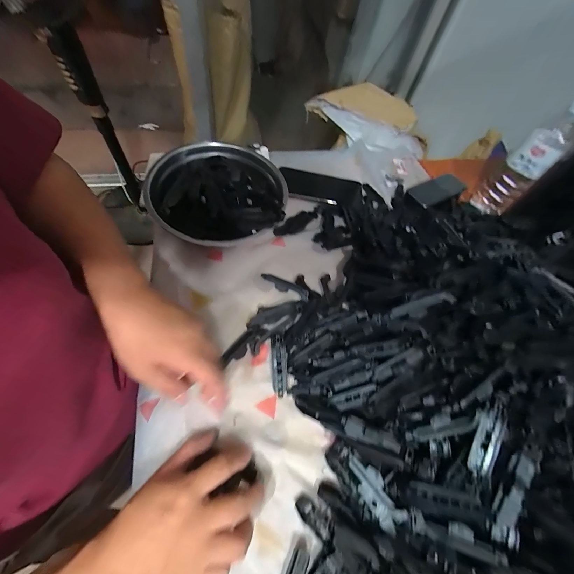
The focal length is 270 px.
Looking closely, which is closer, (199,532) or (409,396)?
(199,532)

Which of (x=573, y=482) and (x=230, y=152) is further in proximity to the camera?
(x=230, y=152)

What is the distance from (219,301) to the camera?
0.381m

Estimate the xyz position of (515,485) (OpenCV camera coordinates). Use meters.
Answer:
(0.201, 0.174, 0.240)

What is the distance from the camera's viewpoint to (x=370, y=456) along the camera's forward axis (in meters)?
0.286

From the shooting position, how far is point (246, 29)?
3.399ft

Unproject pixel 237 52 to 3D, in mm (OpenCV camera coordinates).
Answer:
(-193, -921, 1068)

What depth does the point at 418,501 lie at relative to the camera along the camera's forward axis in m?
0.248

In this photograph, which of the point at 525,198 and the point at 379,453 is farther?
the point at 525,198

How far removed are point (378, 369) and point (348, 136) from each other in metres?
1.039

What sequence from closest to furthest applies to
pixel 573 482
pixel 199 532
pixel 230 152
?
pixel 199 532, pixel 573 482, pixel 230 152

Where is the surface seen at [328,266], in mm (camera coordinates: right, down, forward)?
(66, -33, 432)

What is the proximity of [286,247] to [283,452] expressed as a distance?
0.935 ft

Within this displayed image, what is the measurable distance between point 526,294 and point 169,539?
41.6 centimetres

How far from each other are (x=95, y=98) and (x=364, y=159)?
72.7cm

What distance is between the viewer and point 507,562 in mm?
226

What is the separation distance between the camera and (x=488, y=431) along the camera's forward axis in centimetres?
25.7

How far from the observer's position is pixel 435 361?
30.3 centimetres

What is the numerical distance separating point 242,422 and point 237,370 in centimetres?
5.9

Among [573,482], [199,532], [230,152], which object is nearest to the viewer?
[199,532]

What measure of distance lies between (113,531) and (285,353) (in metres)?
0.216

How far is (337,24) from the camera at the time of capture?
1.463 metres

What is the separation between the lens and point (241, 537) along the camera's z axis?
8.97 inches
